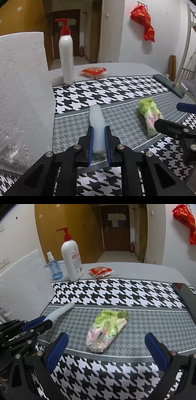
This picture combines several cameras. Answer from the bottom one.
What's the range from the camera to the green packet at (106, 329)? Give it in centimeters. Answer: 13.7 cm
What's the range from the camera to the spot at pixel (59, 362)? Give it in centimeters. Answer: 13.2 cm
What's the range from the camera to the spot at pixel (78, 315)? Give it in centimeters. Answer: 20.7 cm
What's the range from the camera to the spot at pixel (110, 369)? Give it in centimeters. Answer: 11.5 cm
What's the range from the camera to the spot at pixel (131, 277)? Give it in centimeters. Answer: 28.8 cm
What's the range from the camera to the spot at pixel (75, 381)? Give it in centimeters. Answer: 10.5 cm
